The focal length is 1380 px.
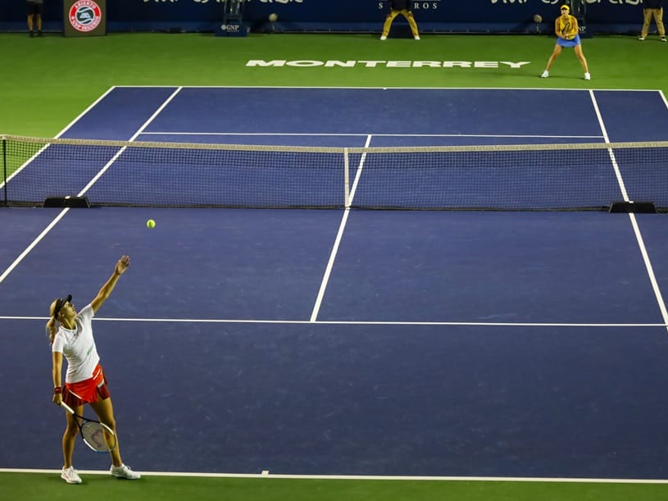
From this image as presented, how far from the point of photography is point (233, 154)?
25794 mm

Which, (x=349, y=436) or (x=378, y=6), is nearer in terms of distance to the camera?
(x=349, y=436)

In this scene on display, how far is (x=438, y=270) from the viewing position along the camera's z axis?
64.3 ft

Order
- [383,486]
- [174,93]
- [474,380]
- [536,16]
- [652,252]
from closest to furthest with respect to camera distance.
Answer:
[383,486], [474,380], [652,252], [174,93], [536,16]

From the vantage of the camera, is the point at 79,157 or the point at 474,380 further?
the point at 79,157

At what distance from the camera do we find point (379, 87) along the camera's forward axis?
105 feet

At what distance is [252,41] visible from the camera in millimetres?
37461

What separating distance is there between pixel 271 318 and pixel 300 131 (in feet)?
33.9

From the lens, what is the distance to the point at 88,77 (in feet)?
108

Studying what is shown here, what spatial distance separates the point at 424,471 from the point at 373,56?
23143 mm

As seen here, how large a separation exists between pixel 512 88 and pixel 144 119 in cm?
854

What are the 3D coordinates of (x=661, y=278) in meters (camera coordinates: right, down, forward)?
(4.52, 0.38, 19.16)

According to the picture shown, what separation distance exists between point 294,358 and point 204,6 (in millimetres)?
23675

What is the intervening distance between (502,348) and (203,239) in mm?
6107

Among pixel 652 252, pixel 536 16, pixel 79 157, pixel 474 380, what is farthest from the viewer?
pixel 536 16

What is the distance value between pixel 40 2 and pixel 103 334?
22.0 meters

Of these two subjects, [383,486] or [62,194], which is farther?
[62,194]

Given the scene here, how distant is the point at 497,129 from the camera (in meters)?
27.8

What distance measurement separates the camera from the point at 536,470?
13.5 meters

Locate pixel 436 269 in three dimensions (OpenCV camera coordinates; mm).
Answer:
(1453, 267, 19629)

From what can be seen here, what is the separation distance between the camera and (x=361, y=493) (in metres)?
12.9

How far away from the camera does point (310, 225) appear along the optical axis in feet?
71.5

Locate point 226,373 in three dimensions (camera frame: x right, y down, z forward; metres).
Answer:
(-1.24, 1.42, 15.91)
